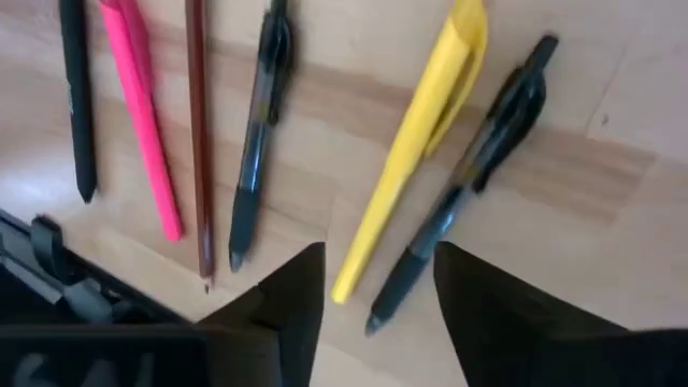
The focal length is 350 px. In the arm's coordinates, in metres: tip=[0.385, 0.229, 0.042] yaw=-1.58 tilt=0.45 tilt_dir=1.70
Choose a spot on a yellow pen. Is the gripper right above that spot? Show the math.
Yellow pen: pixel (411, 133)
Going straight down, the gripper lands at: (413, 205)
Error right in the image: about -0.001 m
Error up in the image: about 0.031 m
Image right, in the arm's axes = (cos(yaw), sin(yaw)) = (cos(-1.58), sin(-1.58)) = (-0.009, -1.000)
Image up, in the arm's axes = (-sin(yaw), cos(yaw)) = (1.000, -0.009)
Move = error right * image right + error up * image up = -0.001 * (-0.009, -1.000) + 0.031 * (1.000, -0.009) = (0.031, 0.001) m
Target = tip + move = (0.385, 0.229) + (0.031, 0.001) = (0.416, 0.230) m
Distance to move = sqrt(0.031^2 + 0.001^2) = 0.031 m
Lined up (within 0.02 m)? 0.031 >= 0.02, so no
